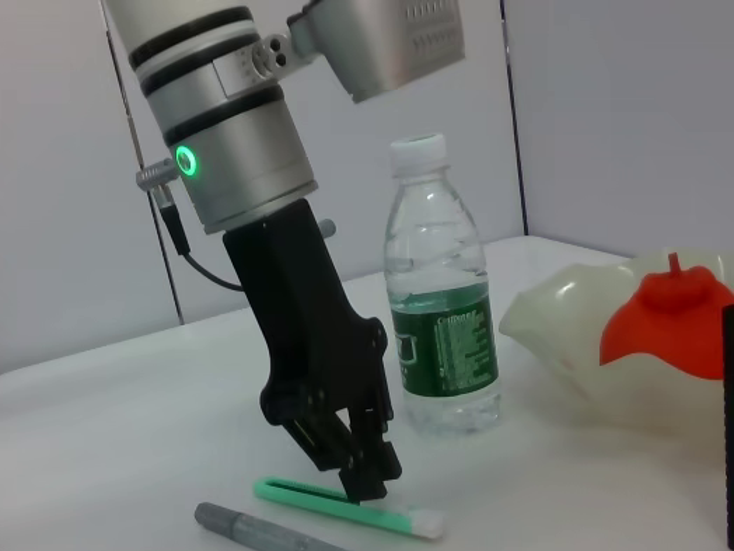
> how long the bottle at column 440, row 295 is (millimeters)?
roughly 176 millimeters
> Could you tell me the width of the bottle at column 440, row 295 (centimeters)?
roughly 5.8 centimeters
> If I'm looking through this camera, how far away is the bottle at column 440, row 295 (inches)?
roughly 19.2 inches
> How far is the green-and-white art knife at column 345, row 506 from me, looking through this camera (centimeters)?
roughly 44.9 centimeters
